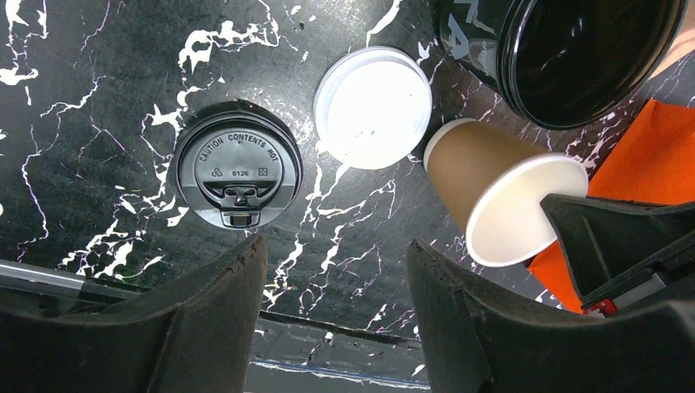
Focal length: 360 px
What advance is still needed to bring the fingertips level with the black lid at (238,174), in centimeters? approximately 9.0 cm
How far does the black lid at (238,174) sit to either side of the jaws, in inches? 2.7 in to the left
